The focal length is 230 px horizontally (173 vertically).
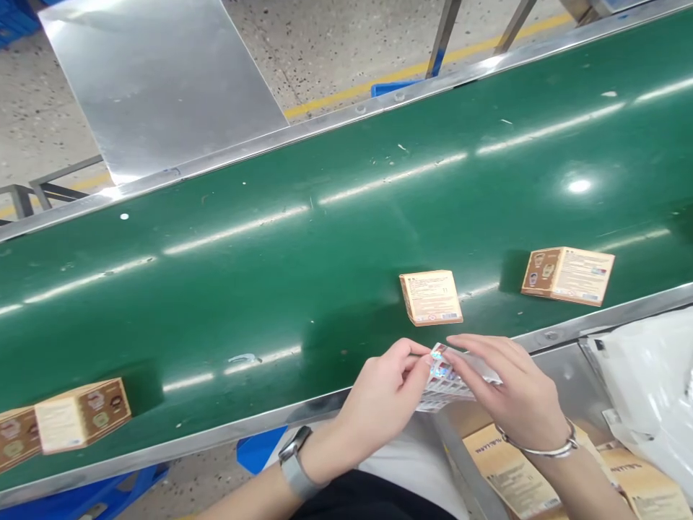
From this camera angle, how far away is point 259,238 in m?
0.449

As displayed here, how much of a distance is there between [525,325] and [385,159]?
0.475 m

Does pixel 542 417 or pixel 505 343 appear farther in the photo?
pixel 505 343

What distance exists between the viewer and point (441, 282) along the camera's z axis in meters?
0.340

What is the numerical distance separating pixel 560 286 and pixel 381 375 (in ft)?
1.049

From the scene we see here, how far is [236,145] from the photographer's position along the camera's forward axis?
0.465 meters

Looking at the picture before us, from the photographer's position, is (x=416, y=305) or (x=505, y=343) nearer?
(x=505, y=343)

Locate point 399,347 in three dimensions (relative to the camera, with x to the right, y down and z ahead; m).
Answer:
(0.057, 0.124, 0.238)

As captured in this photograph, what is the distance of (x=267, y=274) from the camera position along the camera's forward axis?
43.9 centimetres

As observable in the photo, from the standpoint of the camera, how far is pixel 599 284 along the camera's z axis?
12.47 inches

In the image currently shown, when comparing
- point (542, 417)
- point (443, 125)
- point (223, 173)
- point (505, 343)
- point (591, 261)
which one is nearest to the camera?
point (542, 417)

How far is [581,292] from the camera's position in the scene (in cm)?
31.8

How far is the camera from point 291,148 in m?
0.451

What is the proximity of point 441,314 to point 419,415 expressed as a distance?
318 mm

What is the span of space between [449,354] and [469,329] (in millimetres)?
192

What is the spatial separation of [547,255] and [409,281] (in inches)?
9.25

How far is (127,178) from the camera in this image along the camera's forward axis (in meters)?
0.489

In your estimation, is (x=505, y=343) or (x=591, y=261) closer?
(x=505, y=343)

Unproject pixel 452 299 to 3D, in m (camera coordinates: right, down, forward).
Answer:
(0.161, 0.079, 0.335)

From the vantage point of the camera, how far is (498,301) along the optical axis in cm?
39.9

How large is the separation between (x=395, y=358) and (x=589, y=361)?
426 millimetres

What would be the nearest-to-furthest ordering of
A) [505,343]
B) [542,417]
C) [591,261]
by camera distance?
[542,417], [505,343], [591,261]

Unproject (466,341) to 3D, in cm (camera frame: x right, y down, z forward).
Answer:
(12.9, 11.6, 23.6)
